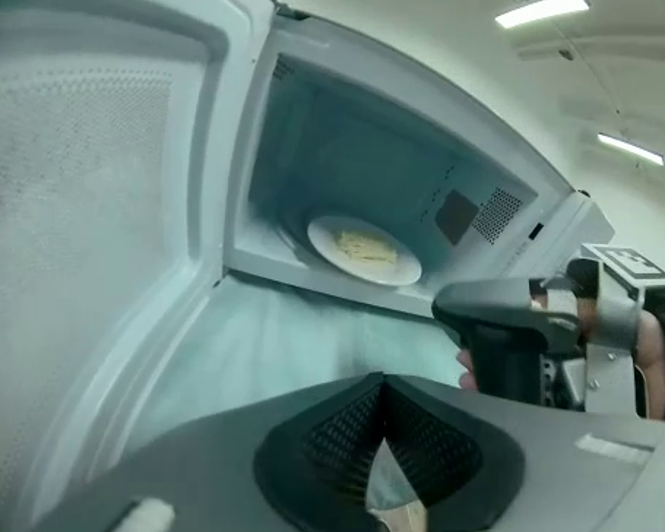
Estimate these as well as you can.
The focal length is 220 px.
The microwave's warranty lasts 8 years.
Operator: Give me the range from the camera to the white microwave oven @ <357, 138>. (in centimetres) Answer in JSON.
Robot: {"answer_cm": 36}
Operator: Estimate the camera's range to the point at <209, 339>. (in centimetres) Answer in JSON.
Robot: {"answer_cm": 18}
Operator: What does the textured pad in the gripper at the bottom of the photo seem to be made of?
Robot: Black rubber or flexible plastic
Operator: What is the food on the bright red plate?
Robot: The plate is white; the food looks like pale yellow strips
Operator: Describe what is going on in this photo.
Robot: A white microwave stands with its door wide open, and a white plate of pale yellow food sits inside it. Gripper parts fill the bottom of the view, and a hand is holding a black grip on the right. Bright strip lights are visible on the ceiling.
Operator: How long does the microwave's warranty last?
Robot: 8 years
Operator: Estimate how far from the lens the point at <491, 352> is. (in centimetres) Answer in JSON.
Robot: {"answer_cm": 12}
